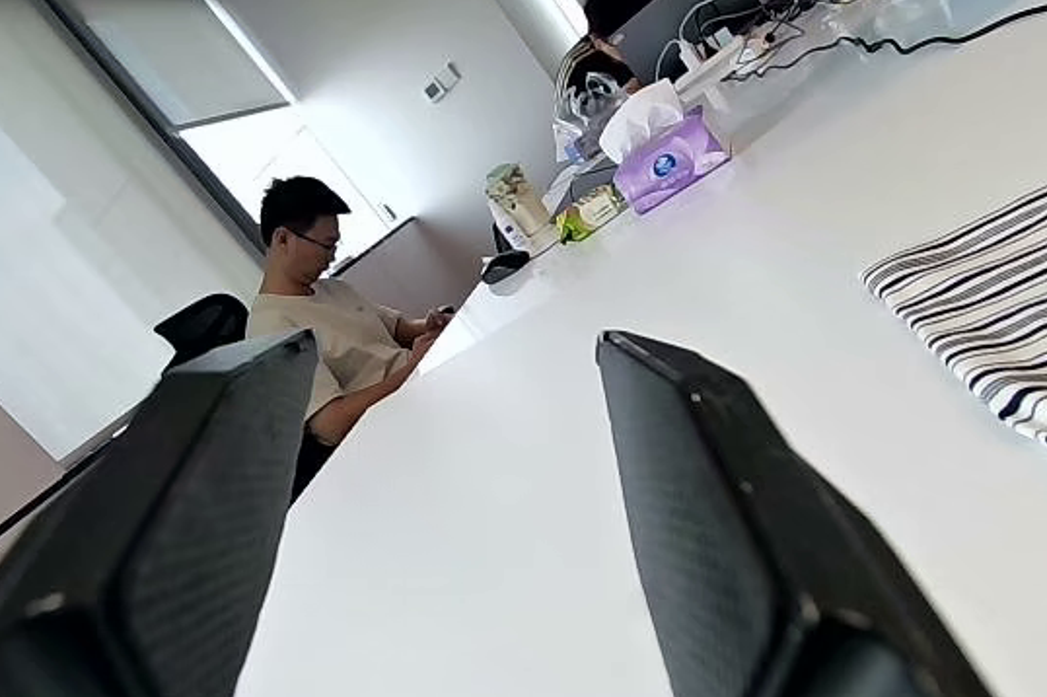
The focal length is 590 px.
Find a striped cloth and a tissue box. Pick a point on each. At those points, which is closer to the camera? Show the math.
Striped cloth: at (997, 293), depth ~ 24.0 cm
Tissue box: at (662, 166), depth ~ 71.2 cm
Depths: 24.0 < 71.2
Closer to the camera: striped cloth
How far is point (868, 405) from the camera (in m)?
0.24
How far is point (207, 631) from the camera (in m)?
0.06
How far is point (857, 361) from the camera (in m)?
0.27
